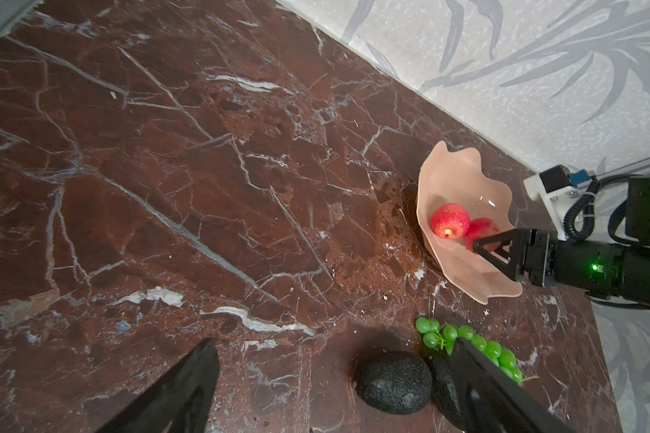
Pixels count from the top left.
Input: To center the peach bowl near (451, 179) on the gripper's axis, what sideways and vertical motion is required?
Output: The sideways and vertical offset from the gripper's axis to the peach bowl near (451, 179) is 219 millimetres right and 70 millimetres down.
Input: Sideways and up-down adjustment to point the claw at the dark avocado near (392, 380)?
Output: 64 millimetres right and 187 millimetres down should do it.
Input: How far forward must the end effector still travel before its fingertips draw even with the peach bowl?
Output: The peach bowl: 371 millimetres.
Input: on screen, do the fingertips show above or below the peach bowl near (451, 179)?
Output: In the photo, the fingertips are below the peach bowl near (451, 179).
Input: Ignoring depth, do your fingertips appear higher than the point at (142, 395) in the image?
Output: Yes.
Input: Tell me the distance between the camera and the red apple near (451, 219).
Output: Roughly 393 millimetres from the viewpoint.
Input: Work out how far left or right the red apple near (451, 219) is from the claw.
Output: Just about 187 millimetres right.
